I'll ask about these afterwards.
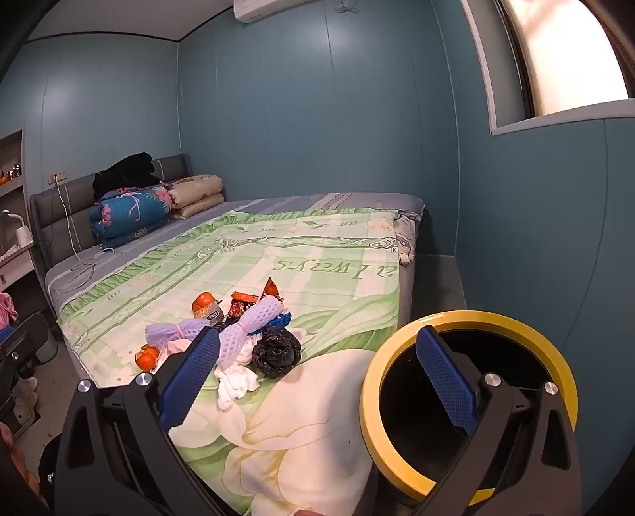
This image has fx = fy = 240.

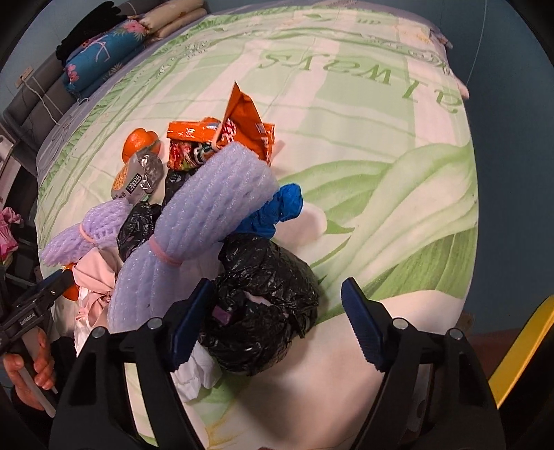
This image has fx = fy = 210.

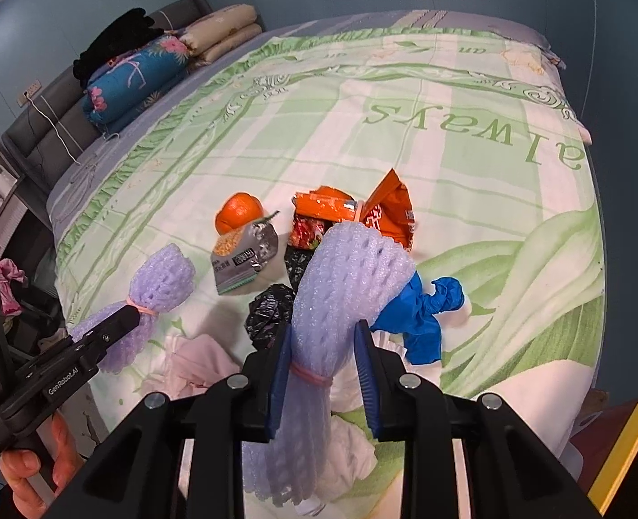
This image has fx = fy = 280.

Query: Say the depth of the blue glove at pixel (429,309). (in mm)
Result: 178 millimeters
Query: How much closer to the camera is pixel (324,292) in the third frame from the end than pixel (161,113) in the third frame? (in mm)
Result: 332 millimeters
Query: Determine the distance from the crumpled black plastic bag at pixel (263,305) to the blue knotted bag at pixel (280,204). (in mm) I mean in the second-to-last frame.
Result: 58 millimeters
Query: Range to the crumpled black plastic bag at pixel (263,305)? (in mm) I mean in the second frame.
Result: 95 millimeters
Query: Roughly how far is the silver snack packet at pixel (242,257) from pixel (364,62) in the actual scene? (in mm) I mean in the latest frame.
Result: 532 millimeters
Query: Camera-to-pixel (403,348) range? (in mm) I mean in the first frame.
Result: 279 millimeters
